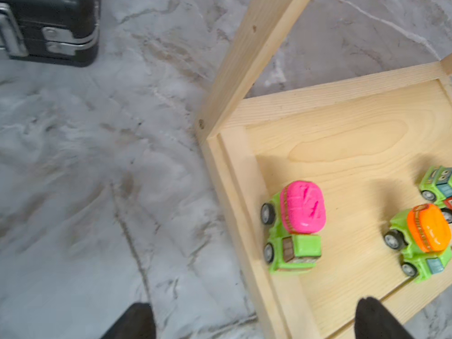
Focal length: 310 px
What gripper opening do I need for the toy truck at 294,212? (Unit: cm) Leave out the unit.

3.4

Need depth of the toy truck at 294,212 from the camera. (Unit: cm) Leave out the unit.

17.8

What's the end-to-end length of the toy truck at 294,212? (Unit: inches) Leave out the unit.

2.0

